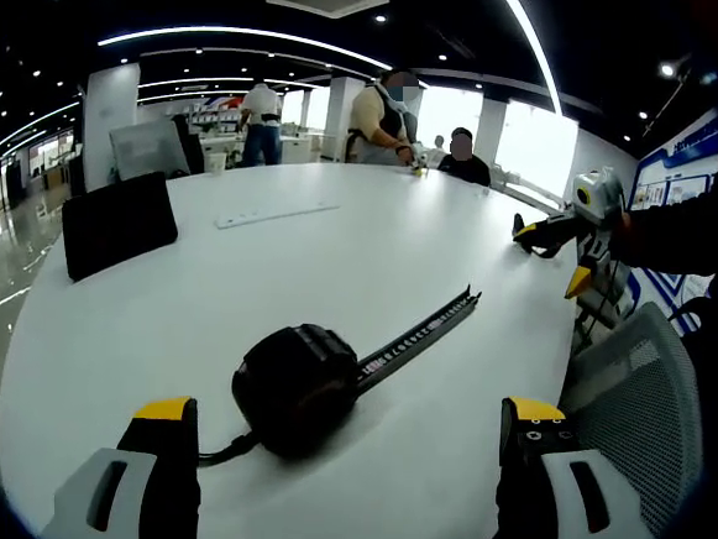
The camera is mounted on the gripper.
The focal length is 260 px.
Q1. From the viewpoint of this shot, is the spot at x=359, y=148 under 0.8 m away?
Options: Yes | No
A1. No

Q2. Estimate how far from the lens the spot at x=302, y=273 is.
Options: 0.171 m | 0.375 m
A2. 0.375 m

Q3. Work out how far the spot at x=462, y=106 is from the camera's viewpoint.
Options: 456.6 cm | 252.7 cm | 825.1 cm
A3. 456.6 cm

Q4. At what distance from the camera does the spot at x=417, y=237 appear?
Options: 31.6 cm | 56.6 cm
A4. 56.6 cm

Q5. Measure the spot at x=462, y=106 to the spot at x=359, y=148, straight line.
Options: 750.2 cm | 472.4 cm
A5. 472.4 cm

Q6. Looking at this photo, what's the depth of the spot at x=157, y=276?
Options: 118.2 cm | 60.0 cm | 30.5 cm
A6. 30.5 cm

